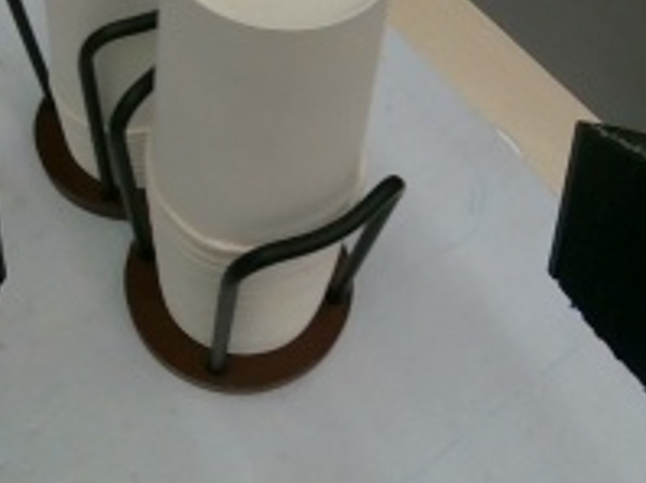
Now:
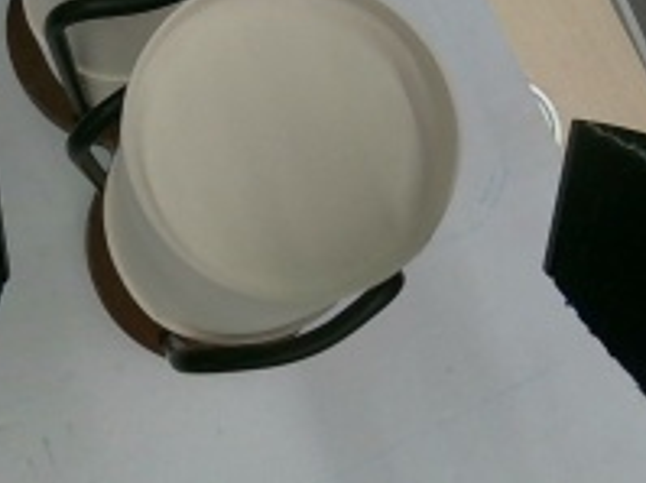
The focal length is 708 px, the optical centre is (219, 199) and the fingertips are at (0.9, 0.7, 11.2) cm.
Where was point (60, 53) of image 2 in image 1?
[87, 84]
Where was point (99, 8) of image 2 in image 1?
[115, 31]
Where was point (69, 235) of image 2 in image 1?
[109, 299]
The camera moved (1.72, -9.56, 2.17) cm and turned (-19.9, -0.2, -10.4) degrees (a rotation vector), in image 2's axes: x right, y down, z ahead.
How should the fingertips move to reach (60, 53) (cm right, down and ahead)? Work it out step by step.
Match in image 1: (87, 84)
Lens distortion: small
Without the rotation = (87, 84) rotated by (19.9, 0.2, 10.4) degrees = (122, -220)
Shift in y = -220 - 53 = -273 px
Pixels from centre = -220 - 199 = -419 px
Depth = (focal length × move down - pixels from centre × move ahead) / shift = (708 × (-9.56) - (-419) × 2.17) / (-273) = (-6768.48 - (-909.23)) / (-273) = -5859.25 / (-273) = 21.5 cm
Right of the camera = (x - centre x) × depth / focal length = (60 - 219) × 21.5 / 708 = -4.8 cm
Down from the camera = (y - centre y) × depth / focal length = (53 - 199) × 21.5 / 708 = -4.4 cm
From the fingertips = (right, down, depth) - fingertips = (-4.8, -4.4, 21.5) - (0.9, 0.7, 11.2) = (-5.7, -5.1, 10.3) cm
Between the fingers? no
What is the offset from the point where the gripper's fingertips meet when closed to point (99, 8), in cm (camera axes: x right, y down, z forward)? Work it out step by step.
Match in image 1: (115, 31)
Lens distortion: small
Without the rotation = (115, 31) rotated by (19.9, 0.2, 10.4) degrees = (163, -284)
Shift in y = -284 - 8 = -292 px
Pixels from centre = -284 - 199 = -483 px
Depth = (focal length × move down - pixels from centre × move ahead) / shift = (708 × (-9.56) - (-483) × 2.17) / (-292) = (-6768.48 - (-1048.11)) / (-292) = -5720.37 / (-292) = 19.6 cm
Right of the camera = (x - centre x) × depth / focal length = (99 - 219) × 19.6 / 708 = -3.3 cm
Down from the camera = (y - centre y) × depth / focal length = (8 - 199) × 19.6 / 708 = -5.3 cm
From the fingertips = (right, down, depth) - fingertips = (-3.3, -5.3, 19.6) - (0.9, 0.7, 11.2) = (-4.2, -6.0, 8.4) cm
Between the fingers? no
